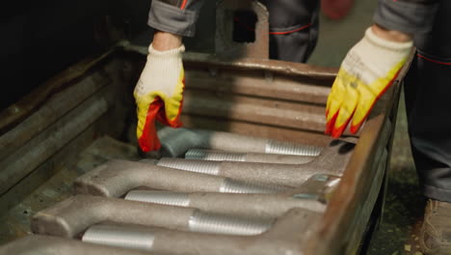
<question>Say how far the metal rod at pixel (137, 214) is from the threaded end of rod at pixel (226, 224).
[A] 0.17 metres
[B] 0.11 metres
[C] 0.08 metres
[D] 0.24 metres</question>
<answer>A</answer>
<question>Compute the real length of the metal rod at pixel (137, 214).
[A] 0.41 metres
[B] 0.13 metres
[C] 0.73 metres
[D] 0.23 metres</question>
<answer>A</answer>
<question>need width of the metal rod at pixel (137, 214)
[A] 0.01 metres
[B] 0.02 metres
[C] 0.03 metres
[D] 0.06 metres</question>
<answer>D</answer>
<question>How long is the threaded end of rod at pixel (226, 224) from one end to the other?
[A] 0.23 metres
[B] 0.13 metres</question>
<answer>B</answer>
